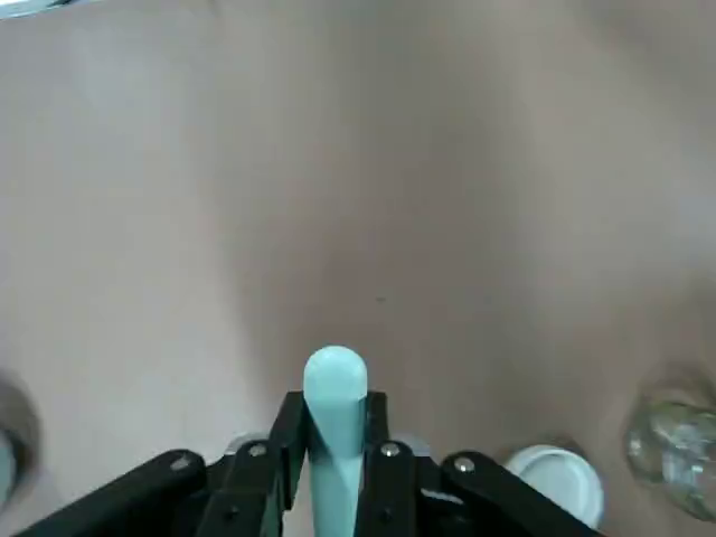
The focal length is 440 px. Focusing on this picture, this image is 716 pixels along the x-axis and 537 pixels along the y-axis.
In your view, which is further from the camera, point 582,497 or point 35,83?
point 582,497

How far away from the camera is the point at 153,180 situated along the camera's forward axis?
347mm

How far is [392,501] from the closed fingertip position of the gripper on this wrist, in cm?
7.6

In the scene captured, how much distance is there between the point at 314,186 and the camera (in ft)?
1.185

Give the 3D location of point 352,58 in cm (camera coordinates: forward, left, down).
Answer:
(37.0, 0.6, -18.5)

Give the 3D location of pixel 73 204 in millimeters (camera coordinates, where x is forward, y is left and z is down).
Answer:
(339, 226, -56)

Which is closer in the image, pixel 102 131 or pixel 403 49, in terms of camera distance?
pixel 102 131

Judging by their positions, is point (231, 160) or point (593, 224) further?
point (593, 224)

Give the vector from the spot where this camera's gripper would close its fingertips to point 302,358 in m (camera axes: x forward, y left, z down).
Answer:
(0.198, 0.038, 0.018)

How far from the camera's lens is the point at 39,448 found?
328 mm

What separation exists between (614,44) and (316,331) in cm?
37.9

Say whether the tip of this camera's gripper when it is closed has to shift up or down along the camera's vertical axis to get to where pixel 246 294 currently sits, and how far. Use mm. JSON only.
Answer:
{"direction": "up", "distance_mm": 34}

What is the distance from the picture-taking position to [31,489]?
327mm

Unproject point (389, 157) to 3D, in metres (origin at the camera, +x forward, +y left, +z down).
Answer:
(0.369, -0.026, -0.100)

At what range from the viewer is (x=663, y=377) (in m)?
0.389

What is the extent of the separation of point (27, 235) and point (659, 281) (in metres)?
0.537

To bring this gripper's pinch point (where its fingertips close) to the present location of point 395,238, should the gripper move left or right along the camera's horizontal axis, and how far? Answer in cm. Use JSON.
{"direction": "right", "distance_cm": 3.8}

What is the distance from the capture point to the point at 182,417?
341mm

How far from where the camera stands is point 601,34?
15.63 inches

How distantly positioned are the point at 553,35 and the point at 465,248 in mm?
214

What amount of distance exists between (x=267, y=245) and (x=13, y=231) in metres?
0.195

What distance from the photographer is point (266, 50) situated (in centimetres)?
36.2

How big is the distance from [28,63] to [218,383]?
0.294 m

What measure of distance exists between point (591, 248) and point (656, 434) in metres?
0.171

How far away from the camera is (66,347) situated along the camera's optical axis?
334mm
